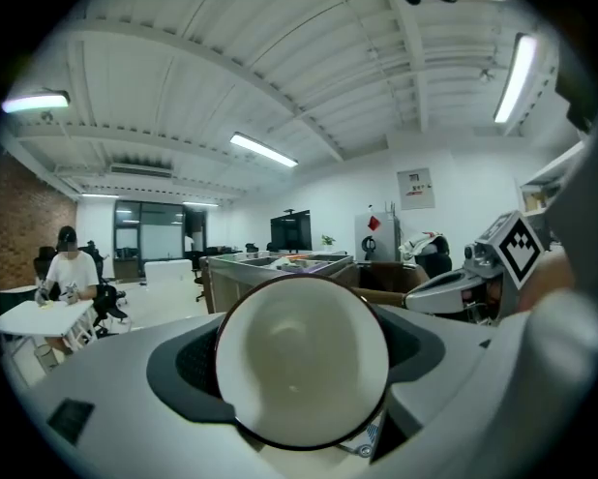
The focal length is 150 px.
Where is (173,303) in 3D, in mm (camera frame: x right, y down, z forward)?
(-2430, 1236, 2204)

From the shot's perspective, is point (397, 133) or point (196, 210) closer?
point (397, 133)

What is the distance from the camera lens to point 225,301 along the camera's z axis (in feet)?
2.405

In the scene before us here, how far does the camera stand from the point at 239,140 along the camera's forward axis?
1604 millimetres

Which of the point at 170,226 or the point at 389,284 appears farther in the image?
the point at 170,226

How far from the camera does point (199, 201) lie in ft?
14.444

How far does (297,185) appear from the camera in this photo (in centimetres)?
327.6

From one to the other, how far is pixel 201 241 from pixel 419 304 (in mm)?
5648

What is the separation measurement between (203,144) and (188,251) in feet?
12.263

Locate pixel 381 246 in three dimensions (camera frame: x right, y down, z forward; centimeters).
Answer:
(103.7, 8.6, 168.1)

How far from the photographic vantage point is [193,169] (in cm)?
284.6

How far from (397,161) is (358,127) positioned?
787 millimetres

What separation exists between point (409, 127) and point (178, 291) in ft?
18.271

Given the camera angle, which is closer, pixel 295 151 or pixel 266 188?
pixel 295 151

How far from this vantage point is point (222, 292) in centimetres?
75.5

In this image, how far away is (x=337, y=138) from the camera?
2164mm

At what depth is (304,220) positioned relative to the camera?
98.53 inches
